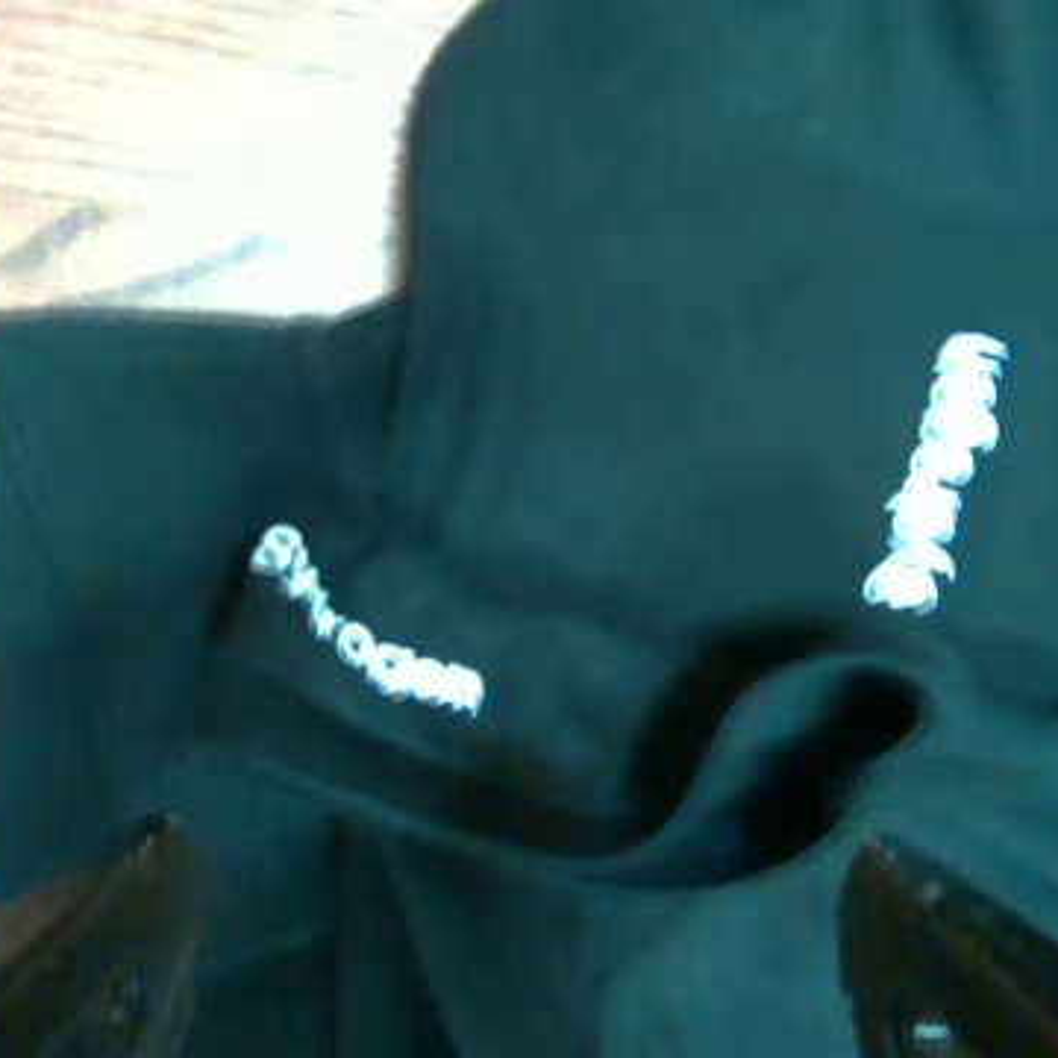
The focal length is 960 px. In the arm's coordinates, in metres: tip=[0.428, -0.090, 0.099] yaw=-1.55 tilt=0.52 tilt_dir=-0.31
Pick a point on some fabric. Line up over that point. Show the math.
Fabric: pixel (847, 498)
Where the gripper would land: (430, 712)
Gap right in the picture ≈ 0.092 m
Gap up in the picture ≈ 0.046 m
Picture right, in the arm's axes = (cos(yaw), sin(yaw)) = (cos(-1.55), sin(-1.55)) = (0.021, -1.000)
Picture up, in the arm's axes = (-sin(yaw), cos(yaw)) = (1.000, 0.021)
Move = gap right · picture right + gap up · picture up = 0.092 · (0.021, -1.000) + 0.046 · (1.000, 0.021) = (0.048, -0.091) m
New position = tip + move = (0.428, -0.090) + (0.048, -0.091) = (0.476, -0.181) m
Length of the move = √(0.048² + (-0.091)²) = 0.103 m
Lined up already (within 0.02 m)? 0.103 ≥ 0.02, so no
